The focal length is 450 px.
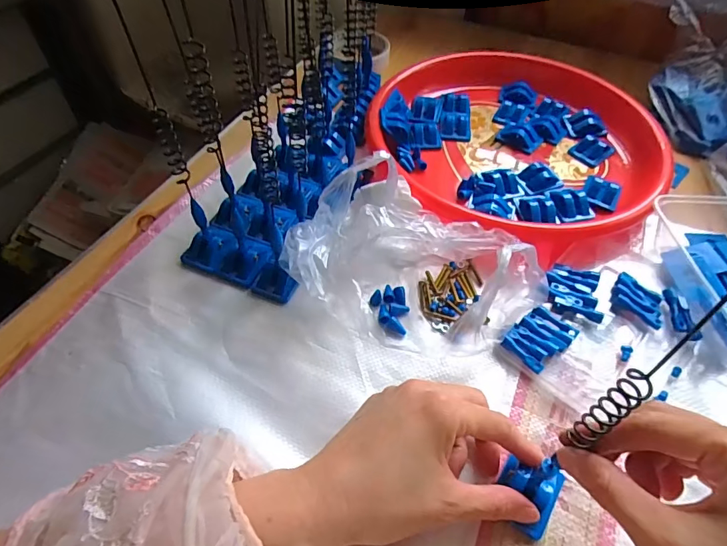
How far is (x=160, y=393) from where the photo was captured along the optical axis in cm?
30.9

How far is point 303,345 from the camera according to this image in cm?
34.1

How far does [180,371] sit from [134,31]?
2.902 ft

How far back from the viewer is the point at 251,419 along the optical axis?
0.989 feet

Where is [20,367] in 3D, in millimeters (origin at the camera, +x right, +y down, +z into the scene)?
(-248, 68, 326)

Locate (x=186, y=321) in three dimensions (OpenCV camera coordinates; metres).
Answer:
(-0.138, 0.038, 0.351)

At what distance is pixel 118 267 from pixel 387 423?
27.1 centimetres

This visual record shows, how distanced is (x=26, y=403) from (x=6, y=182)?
3.112ft

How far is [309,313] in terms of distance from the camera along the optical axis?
35.7 cm

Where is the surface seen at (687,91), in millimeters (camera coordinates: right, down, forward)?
(365, -205, 509)

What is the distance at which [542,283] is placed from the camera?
0.35 metres

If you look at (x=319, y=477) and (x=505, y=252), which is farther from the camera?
(x=505, y=252)

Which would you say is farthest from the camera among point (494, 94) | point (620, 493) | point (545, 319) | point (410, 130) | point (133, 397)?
point (494, 94)

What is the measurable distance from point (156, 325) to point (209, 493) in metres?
0.18

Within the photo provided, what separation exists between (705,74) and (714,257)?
0.25 metres

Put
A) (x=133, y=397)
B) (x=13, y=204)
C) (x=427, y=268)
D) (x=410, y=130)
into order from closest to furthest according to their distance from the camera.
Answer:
(x=133, y=397)
(x=427, y=268)
(x=410, y=130)
(x=13, y=204)

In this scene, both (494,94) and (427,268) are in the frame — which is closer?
(427,268)

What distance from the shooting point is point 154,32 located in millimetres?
957

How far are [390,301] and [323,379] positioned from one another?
8.4 cm

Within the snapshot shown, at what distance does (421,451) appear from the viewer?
0.24 m

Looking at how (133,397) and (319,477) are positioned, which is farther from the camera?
(133,397)

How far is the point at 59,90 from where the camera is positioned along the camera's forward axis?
3.464ft

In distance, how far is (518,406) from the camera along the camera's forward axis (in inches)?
12.46
